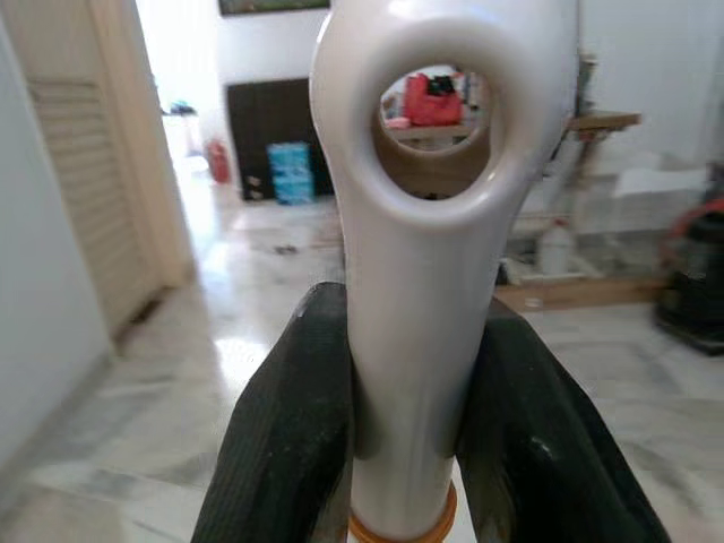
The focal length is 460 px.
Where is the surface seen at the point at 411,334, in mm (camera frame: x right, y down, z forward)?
(6, 9, 64)

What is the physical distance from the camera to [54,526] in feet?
2.962

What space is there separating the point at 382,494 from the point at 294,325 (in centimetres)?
3.5

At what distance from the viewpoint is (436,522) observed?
105mm

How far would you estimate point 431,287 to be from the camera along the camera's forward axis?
60 mm

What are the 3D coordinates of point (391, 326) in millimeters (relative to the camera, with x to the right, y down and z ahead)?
(4, 8, 64)

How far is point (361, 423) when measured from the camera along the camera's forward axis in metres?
0.072

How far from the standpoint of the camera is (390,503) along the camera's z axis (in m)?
0.085

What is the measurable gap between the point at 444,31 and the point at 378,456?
6.9 centimetres

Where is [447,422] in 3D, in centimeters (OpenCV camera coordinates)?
(1.3, 2.6, 7.6)

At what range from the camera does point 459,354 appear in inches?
2.66

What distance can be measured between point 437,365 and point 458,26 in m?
0.053

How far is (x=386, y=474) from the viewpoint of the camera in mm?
78

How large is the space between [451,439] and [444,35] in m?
0.068

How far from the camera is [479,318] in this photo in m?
0.067

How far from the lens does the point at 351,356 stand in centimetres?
6.9
